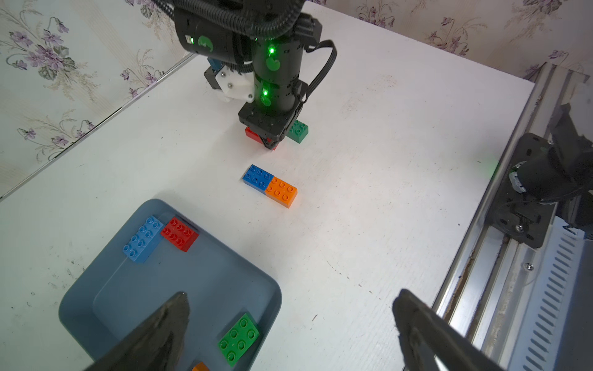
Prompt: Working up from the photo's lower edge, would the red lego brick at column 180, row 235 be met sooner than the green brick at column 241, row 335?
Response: no

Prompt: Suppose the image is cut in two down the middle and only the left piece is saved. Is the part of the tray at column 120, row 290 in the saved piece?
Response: yes

